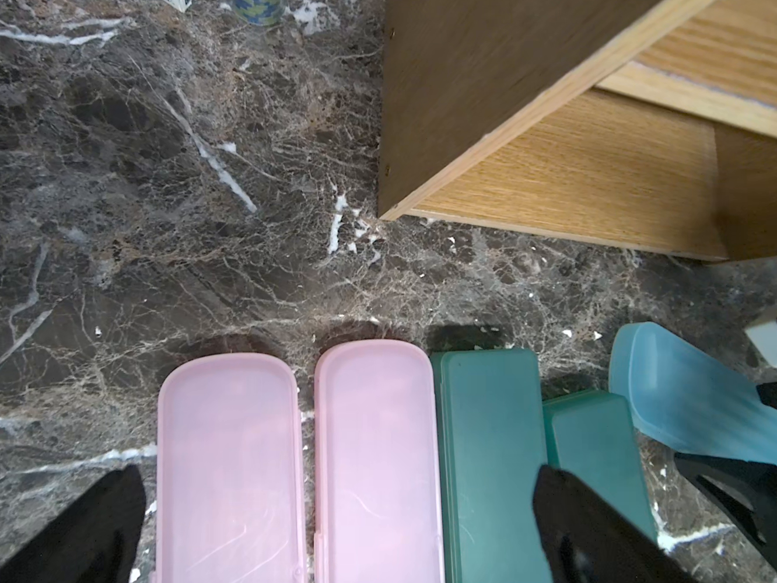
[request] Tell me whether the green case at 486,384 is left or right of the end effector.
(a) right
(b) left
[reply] a
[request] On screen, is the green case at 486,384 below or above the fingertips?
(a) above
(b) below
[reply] a
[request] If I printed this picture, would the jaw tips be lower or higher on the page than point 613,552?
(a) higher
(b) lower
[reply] a
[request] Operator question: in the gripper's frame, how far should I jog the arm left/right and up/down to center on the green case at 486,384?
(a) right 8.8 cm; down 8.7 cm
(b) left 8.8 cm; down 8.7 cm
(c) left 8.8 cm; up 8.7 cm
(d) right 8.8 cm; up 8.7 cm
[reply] a
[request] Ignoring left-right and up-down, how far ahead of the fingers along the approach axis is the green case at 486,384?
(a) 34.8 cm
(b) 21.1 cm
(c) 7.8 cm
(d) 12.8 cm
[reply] d
